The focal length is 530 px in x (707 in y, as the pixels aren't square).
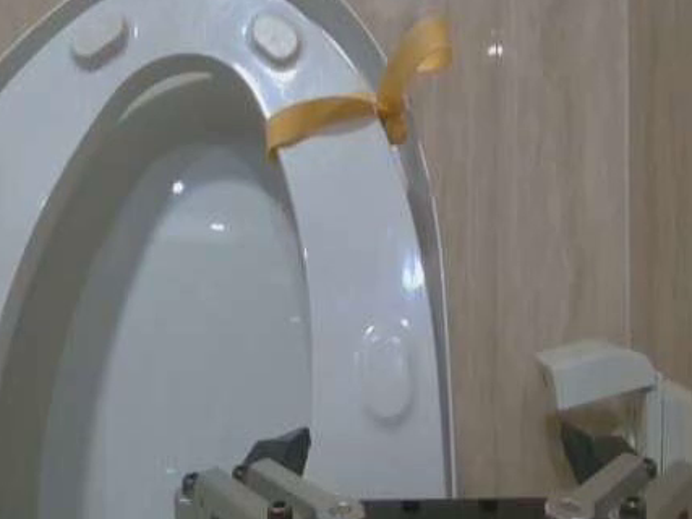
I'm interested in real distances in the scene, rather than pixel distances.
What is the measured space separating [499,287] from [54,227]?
49.7 centimetres

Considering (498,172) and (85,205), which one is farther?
(498,172)

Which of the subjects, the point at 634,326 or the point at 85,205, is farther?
the point at 634,326

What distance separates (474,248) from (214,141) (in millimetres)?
378

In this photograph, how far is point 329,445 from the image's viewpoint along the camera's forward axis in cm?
32.3

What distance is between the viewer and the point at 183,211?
1.452 ft

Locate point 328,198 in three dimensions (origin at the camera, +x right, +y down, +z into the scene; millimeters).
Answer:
(-11, -31, 368)

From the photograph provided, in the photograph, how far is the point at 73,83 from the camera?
16.26 inches

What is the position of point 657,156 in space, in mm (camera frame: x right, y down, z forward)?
(380, -95, 605)

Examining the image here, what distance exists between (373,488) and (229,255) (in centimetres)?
19.1

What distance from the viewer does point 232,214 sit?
437mm

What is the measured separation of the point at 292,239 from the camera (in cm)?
42.1

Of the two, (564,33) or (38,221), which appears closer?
(38,221)

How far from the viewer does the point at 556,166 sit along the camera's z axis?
69.2cm

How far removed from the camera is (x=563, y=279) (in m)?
0.676

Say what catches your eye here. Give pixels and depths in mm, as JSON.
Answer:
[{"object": "raised lid", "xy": [187, 372], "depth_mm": 424}]

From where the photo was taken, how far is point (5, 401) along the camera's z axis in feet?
1.230

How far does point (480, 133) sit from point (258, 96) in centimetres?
40.1
